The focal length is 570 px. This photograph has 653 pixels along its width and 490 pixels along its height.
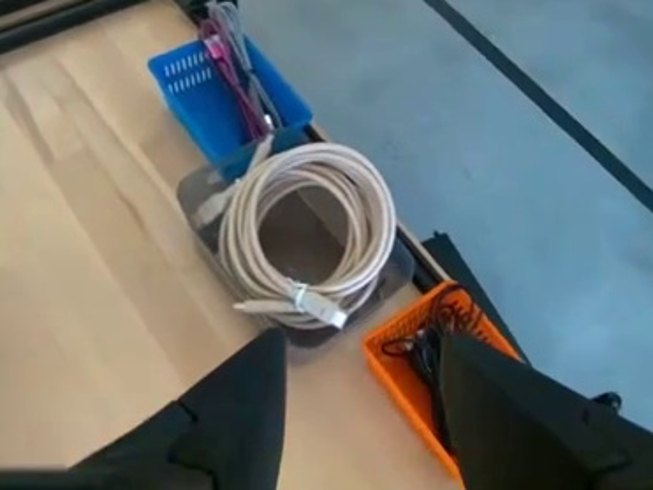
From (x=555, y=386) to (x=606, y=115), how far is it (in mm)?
2118

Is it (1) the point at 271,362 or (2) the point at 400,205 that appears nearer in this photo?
(1) the point at 271,362

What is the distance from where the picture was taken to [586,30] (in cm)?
212.4

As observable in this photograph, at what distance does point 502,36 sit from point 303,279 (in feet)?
5.856

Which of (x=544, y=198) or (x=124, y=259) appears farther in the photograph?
(x=544, y=198)

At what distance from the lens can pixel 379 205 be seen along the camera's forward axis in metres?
0.494

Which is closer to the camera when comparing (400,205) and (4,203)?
(4,203)

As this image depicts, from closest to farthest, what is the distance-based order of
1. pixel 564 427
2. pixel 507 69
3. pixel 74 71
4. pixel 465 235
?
pixel 564 427, pixel 74 71, pixel 465 235, pixel 507 69

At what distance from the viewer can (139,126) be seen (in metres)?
0.626

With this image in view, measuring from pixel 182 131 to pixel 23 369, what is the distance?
0.293 meters

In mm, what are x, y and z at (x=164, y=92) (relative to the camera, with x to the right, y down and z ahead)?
(-170, -160, 600)

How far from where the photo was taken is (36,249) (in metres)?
0.544

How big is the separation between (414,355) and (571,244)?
132.4 cm

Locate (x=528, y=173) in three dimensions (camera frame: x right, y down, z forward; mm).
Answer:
(623, -219, 1774)

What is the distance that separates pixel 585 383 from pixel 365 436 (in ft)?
3.869

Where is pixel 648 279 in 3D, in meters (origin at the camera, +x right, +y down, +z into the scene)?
(0.933, 0.100, 1.662)

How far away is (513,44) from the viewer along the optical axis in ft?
6.659

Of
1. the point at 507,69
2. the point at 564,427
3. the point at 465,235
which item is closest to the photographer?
the point at 564,427

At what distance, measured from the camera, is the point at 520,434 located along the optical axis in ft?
0.247

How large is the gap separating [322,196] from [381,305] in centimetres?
12.7

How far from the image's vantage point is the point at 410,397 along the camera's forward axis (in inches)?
20.49

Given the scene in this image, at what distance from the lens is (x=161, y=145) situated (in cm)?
61.9

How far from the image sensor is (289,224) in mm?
593
